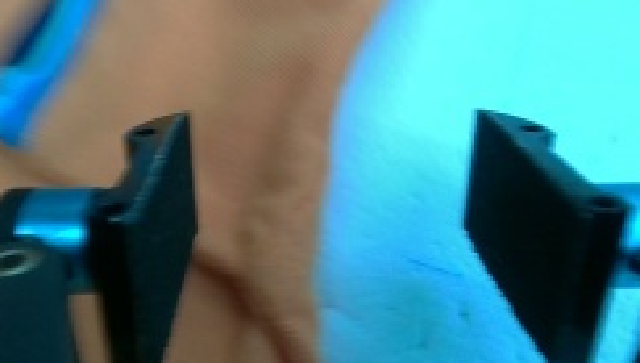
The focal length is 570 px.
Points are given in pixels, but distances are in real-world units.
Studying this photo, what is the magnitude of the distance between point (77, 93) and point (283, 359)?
7.9 centimetres

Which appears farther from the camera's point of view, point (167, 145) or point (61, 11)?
point (61, 11)

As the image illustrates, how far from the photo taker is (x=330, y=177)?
0.446 feet

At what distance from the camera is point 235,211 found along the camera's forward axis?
128 mm

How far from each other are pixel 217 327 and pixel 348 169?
1.88 inches

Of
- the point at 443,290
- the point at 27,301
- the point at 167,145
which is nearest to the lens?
the point at 27,301

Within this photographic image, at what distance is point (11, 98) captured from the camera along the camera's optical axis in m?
0.137

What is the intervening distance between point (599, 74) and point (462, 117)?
0.040m

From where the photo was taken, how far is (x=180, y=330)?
11.6 centimetres

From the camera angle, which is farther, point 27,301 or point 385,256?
point 385,256

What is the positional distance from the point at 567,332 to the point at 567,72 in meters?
0.092

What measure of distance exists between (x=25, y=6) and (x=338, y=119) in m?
0.093

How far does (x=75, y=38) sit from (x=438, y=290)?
0.365 feet

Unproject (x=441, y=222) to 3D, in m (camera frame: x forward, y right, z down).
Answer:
(0.132, 0.027, 0.009)

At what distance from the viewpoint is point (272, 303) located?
0.119 m

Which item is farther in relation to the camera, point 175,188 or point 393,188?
point 393,188

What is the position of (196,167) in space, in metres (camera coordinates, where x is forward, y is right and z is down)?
(0.132, -0.029, -0.003)

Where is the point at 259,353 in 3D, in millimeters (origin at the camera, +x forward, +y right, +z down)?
(115, -12, 35)

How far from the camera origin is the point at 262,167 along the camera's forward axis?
0.133 meters

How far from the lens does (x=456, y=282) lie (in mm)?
125

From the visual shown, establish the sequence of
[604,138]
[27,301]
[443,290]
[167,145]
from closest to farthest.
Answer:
1. [27,301]
2. [167,145]
3. [443,290]
4. [604,138]

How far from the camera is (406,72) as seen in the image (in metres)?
0.152

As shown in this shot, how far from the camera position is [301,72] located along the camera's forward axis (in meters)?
0.146
